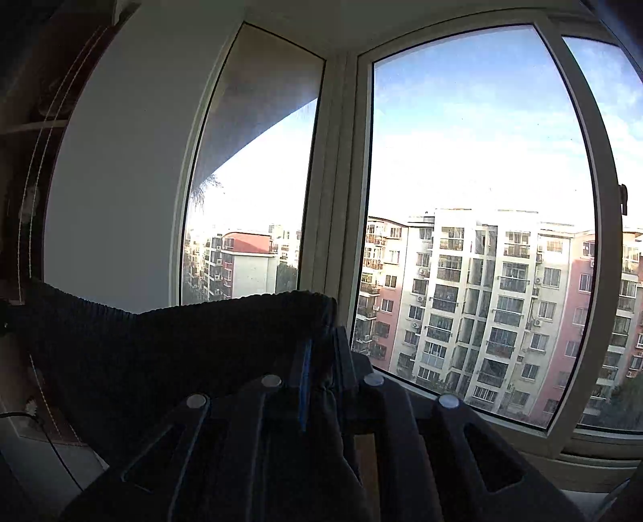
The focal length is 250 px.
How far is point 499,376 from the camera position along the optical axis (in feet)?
1.28

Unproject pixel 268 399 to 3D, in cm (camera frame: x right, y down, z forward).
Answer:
(-1.7, 4.1, 7.1)

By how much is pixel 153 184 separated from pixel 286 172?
390 millimetres

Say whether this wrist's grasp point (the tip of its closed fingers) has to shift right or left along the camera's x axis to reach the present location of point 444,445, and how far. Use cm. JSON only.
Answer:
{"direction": "right", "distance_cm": 3.4}

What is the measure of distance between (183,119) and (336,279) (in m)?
0.59

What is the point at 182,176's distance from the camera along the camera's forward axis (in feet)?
1.50

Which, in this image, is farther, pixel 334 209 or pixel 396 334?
pixel 334 209

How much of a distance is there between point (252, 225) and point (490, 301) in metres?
0.62

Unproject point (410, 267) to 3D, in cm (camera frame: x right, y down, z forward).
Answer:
(21.0, -0.7, 56.5)

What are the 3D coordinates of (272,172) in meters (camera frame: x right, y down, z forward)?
(-0.141, -0.281, 0.670)

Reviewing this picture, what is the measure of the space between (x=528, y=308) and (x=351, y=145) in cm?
62.9

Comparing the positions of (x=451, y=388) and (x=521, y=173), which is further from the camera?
(x=451, y=388)

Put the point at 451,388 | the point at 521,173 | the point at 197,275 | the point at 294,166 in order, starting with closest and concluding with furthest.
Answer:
the point at 521,173 → the point at 451,388 → the point at 197,275 → the point at 294,166

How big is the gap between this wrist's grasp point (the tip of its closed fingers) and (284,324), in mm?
29

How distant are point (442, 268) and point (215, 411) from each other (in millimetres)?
535

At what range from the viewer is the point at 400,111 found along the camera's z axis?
56.1cm

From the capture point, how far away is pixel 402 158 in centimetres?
56.8

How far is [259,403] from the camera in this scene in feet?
0.22

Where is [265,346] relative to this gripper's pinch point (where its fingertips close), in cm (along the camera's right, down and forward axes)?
(-3.6, 1.1, 1.7)

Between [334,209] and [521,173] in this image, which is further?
[334,209]

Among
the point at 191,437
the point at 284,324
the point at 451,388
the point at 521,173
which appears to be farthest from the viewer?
the point at 451,388

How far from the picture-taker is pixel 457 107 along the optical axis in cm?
44.0

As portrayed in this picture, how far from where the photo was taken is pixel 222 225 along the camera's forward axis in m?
0.61

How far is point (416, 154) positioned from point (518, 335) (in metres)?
0.48

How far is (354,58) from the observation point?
64.2 cm

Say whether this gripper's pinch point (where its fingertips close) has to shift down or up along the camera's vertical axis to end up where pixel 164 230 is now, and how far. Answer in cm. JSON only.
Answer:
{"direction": "up", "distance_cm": 12.1}

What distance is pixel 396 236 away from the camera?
59.1cm
